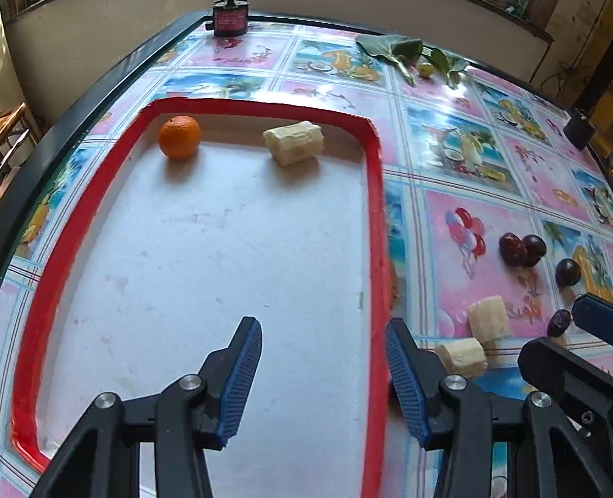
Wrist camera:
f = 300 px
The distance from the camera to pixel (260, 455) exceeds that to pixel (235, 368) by 1.7 inches.
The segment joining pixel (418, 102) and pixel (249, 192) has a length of 9.8 inches.
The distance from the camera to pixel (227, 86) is 11.6 inches.
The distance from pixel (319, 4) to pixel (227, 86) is 37.1 inches.
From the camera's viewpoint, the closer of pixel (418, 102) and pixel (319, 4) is pixel (418, 102).
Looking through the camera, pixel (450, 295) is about 7.6 inches away.
